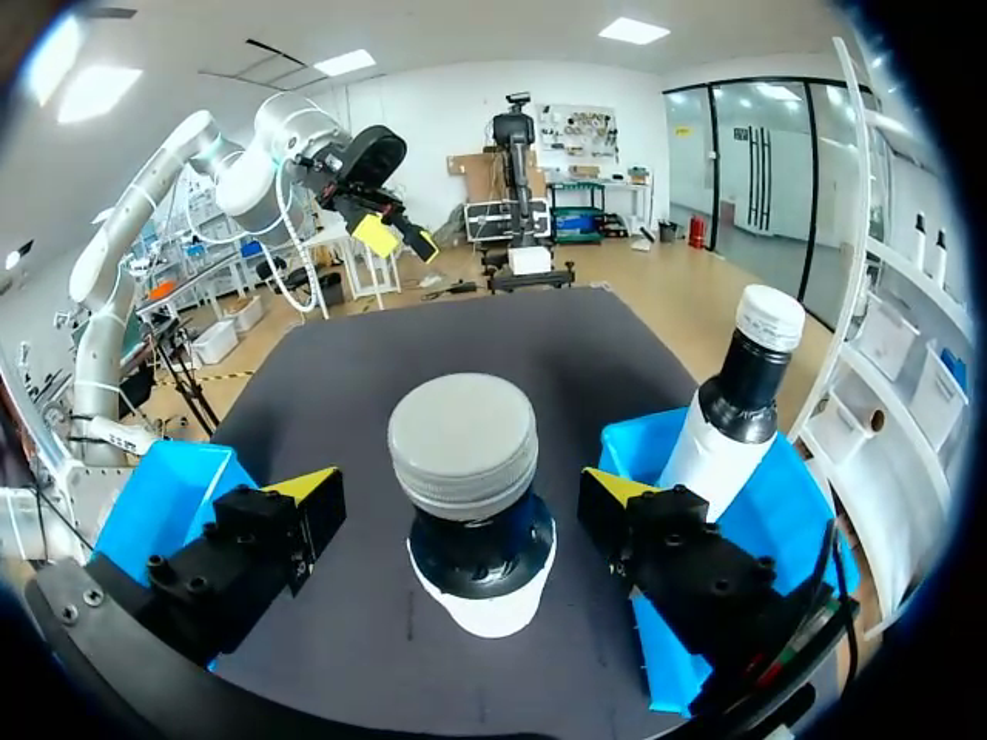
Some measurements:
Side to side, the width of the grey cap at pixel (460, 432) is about 37 millimetres.
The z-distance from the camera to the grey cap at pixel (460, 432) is 80 millimetres.
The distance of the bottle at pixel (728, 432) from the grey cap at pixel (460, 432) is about 151 millimetres.
